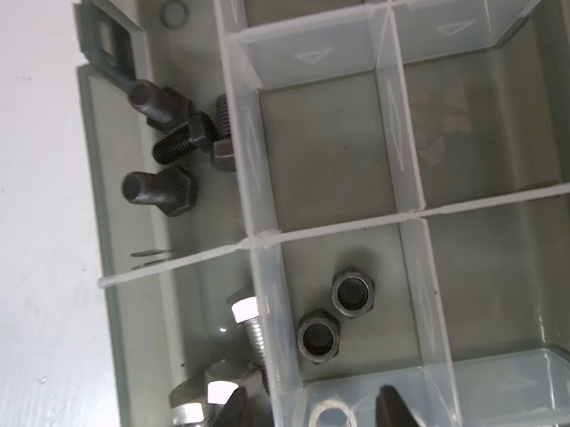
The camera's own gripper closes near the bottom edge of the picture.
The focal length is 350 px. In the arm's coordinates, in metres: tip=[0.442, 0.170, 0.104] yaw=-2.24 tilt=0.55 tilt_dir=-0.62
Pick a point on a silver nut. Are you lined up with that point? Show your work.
Silver nut: at (352, 289)
Where the gripper would land: (316, 329)
Error right in the picture ≈ 0.018 m
Error up in the picture ≈ 0.017 m
Picture right, in the arm's axes = (cos(yaw), sin(yaw)) = (cos(-2.24), sin(-2.24)) = (-0.620, -0.784)
Picture up, in the arm's axes = (-sin(yaw), cos(yaw)) = (0.784, -0.620)
Move = error right * picture right + error up * picture up = 0.018 * (-0.620, -0.784) + 0.017 * (0.784, -0.620) = (0.002, -0.025) m
Goal = tip + move = (0.442, 0.170) + (0.002, -0.025) = (0.444, 0.145) m
Distance to move = sqrt(0.002^2 + (-0.025)^2) = 0.025 m
Lined up (within 0.02 m)? 0.025 >= 0.02, so no
